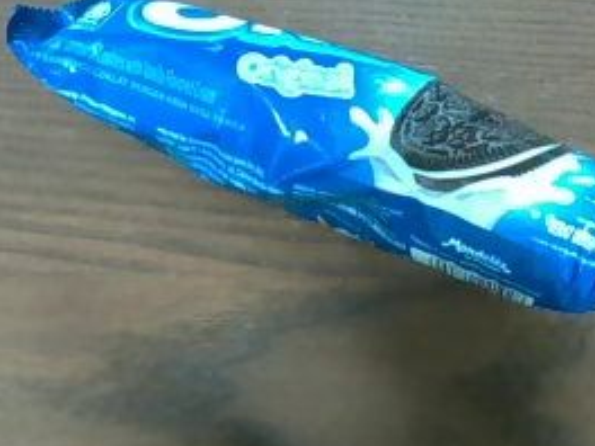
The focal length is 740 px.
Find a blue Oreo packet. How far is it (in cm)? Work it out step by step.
Position in the image: (334, 131)
Endpoints: (298, 215), (363, 54)
Size in pixels = sqrt((363 - 298)**2 + (215 - 54)**2) = 174 px
Physical size ~ 4.7 cm
Depth = focal length * physical size / size in pixels = 740 * 4.7 / 174 = 20.0 cm
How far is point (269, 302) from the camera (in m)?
0.215
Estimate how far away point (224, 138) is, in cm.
19.8
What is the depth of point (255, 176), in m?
0.201
